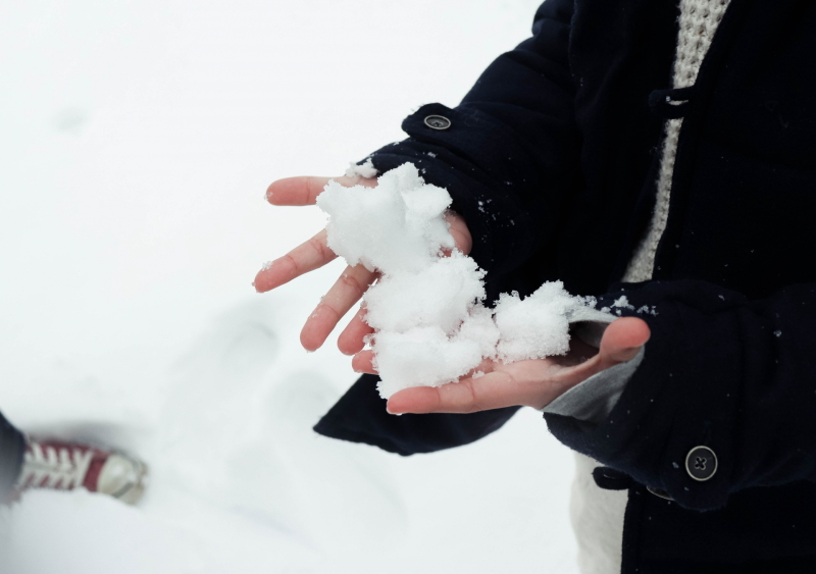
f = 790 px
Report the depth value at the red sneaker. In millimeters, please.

1084 mm

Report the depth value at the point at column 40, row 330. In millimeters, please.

1221 mm

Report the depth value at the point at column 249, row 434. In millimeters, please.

1108 mm

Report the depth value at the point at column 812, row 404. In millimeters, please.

512 mm

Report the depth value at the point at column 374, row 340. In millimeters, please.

623 mm

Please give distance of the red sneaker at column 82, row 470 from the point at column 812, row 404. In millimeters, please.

931 mm

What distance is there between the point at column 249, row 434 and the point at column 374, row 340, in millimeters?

550 mm

